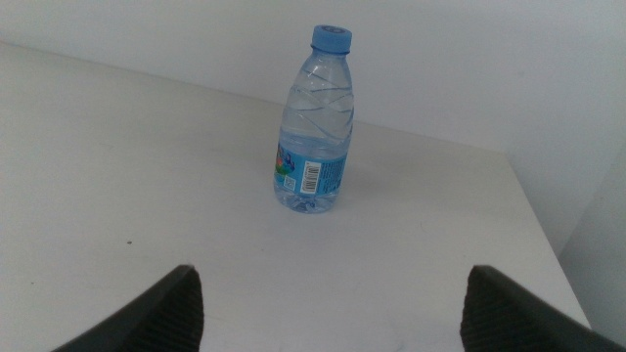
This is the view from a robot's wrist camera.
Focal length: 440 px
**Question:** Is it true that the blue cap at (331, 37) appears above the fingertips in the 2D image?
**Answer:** Yes

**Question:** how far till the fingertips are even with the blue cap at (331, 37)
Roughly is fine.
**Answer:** Approximately 27 cm

